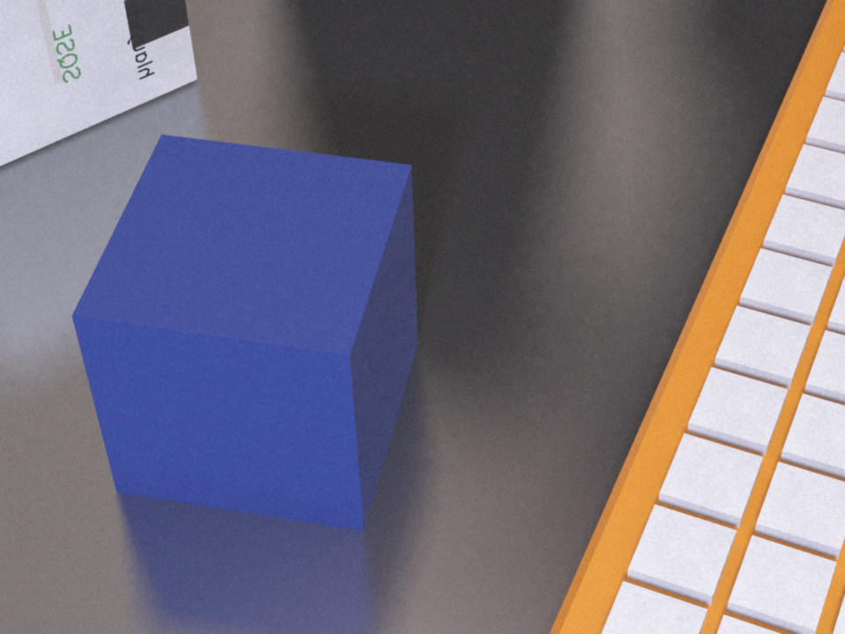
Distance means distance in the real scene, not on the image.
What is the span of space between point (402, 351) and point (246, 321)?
0.185 ft

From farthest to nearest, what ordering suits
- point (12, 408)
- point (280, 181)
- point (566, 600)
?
1. point (12, 408)
2. point (280, 181)
3. point (566, 600)

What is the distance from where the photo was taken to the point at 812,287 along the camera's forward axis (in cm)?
35.2

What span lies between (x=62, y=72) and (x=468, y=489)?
0.15 meters

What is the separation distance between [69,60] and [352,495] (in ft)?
0.48

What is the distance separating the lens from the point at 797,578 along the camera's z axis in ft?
0.98

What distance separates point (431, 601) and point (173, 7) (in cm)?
17.6

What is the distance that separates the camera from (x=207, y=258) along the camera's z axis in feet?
1.02

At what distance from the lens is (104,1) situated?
400 millimetres

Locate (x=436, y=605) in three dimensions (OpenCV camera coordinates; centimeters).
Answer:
(0.3, 5.6, 31.8)

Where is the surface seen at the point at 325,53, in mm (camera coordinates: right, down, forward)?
(-26, -71, 441)

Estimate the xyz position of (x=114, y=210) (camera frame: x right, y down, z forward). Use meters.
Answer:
(-0.075, -0.026, 0.399)

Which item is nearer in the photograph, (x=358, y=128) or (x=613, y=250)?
(x=613, y=250)

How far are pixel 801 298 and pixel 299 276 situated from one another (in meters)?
0.11

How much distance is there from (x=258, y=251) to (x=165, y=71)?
12.9 centimetres

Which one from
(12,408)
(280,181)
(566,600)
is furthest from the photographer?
(12,408)

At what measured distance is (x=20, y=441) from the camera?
1.145ft

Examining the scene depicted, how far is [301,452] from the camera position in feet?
1.04

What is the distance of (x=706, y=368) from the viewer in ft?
1.12

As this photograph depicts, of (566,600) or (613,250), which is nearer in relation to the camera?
(566,600)

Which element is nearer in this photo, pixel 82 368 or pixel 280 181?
pixel 280 181

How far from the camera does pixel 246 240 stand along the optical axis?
12.36 inches

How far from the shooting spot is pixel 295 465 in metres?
0.32
